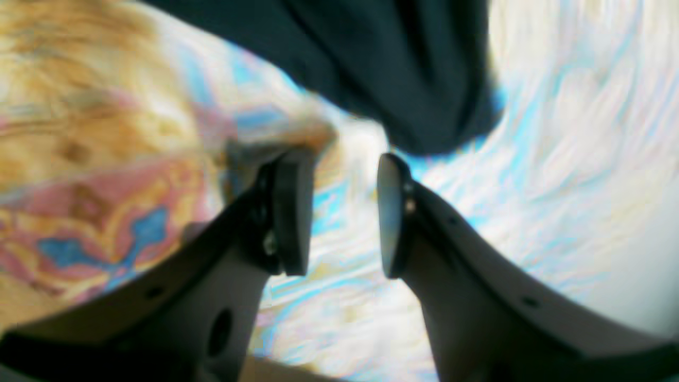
[INFO] depth offset pixel (627,87) relative to pixel (598,16): 3.1 cm
[INFO] depth of pixel (585,63): 17.5 cm
[INFO] depth at pixel (223,96): 11.8 cm
[INFO] farther object (pixel (643,61) | pixel (324,239)): pixel (643,61)
[INFO] depth reading for pixel (58,121): 10.3 cm
